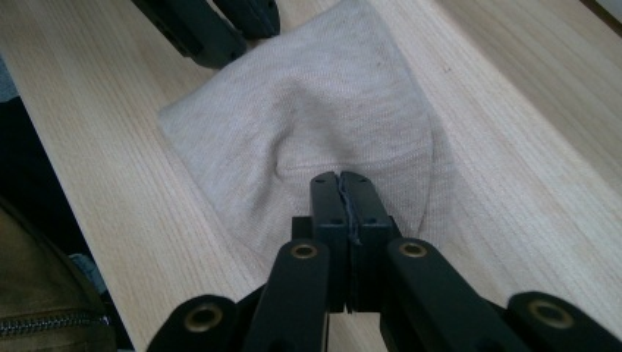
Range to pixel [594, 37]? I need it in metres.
0.125 metres
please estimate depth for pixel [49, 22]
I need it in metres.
0.152 metres
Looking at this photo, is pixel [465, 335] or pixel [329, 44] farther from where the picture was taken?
pixel [329, 44]
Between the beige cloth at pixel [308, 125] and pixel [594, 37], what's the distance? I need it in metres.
0.123 metres
